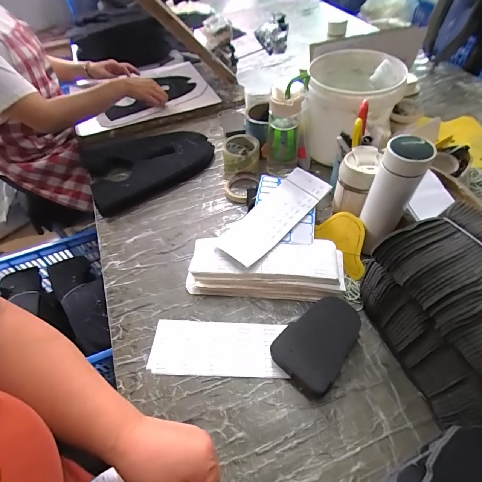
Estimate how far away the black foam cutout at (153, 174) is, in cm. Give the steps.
Edge pixels: (91, 183), (214, 147)
Real size ≈ 34.0 cm
Size in pixels = √((214 − 91)² + (183 − 147)²) = 128 px
Focal length ≈ 300 px
Depth = focal length × real size / size in pixels = 300 × 34.0 / 128 = 79.7 cm
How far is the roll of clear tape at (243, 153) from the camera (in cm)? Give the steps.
Edge pixels: (241, 134), (241, 172)
Real size ≈ 9.9 cm
Size in pixels = 172 − 134 = 38 px
Depth = focal length × real size / size in pixels = 300 × 9.9 / 38 = 78.2 cm
